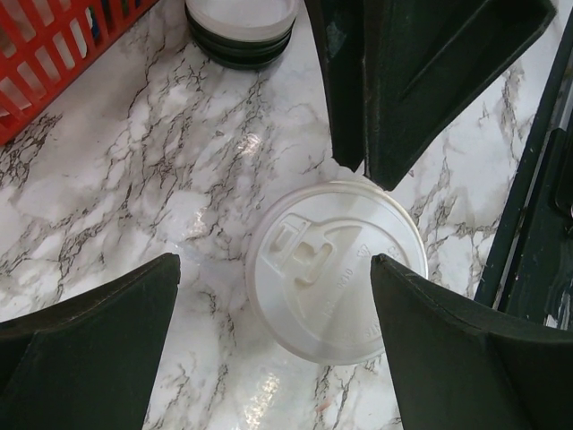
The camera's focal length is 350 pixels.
How far is the red basket near 50,38 beyond where the jaws currently end, along the gripper axis in centimeters? A rough figure will do. Write numbers in words. Answer: Fourteen centimetres
How close are the fingertips to the lid near 315,242, distance-wise in centimeters? A rough figure will do. Write numbers in words. Answer: Three centimetres
Which way must you shift to be aligned with the red basket near 50,38: left or right? Answer: Left
